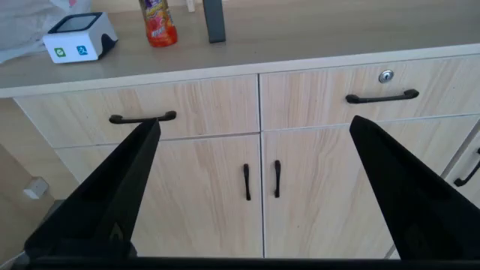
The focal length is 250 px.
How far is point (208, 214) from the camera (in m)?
0.719
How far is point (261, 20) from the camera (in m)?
0.585
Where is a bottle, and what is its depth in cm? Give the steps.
Position in the image: (160, 28)
Edge pixels: (145, 24), (171, 19)
Size in the image = sqrt((171 - 145)^2 + (24 - 19)^2) = 26 px
True size ≈ 5.2 cm
Distance = focal length * true size / size in the image = 250 * 5.2 / 26 = 50.0 cm
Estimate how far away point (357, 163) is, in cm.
58.5
